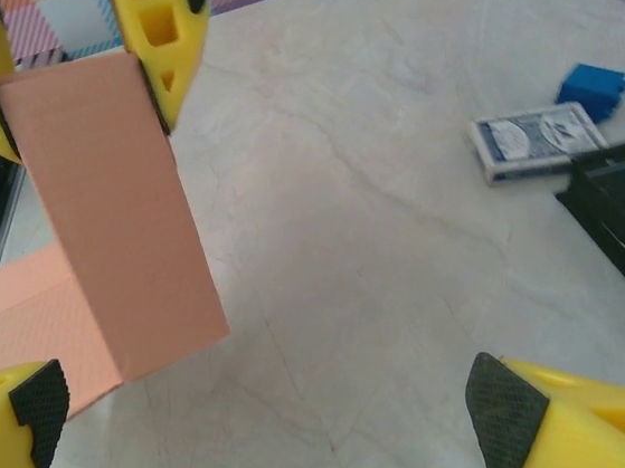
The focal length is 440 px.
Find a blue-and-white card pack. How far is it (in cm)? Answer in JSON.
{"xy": [536, 141], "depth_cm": 35.5}
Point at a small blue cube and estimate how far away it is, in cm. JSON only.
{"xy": [592, 87], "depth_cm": 36.1}
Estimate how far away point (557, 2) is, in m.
0.499
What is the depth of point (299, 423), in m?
0.280
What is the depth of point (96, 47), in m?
0.742
